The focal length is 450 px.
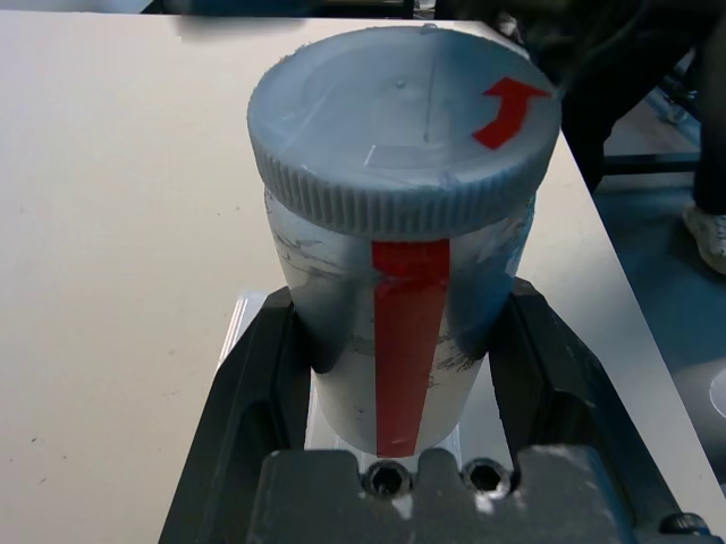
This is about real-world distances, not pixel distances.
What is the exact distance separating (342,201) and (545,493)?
0.175ft

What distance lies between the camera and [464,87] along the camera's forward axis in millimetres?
79

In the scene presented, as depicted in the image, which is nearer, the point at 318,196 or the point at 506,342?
the point at 318,196

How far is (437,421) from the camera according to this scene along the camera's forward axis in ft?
0.431

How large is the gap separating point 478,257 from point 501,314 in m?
0.035

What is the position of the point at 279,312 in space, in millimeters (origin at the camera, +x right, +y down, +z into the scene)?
(-21, 9, 111)

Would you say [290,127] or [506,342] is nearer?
[290,127]

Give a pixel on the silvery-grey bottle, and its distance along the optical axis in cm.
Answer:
(398,283), 8.1 cm

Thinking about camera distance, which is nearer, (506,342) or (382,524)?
(382,524)

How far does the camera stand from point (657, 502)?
68mm

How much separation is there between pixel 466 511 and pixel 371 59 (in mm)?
79

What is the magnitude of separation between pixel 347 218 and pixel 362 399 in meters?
0.064

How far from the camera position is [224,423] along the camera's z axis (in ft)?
0.277

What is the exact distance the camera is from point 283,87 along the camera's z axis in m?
0.081

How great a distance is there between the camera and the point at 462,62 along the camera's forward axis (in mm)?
83

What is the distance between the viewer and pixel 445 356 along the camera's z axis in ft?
0.335

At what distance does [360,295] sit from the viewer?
0.279 feet

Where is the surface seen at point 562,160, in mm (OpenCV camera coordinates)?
(164, -95, 370)
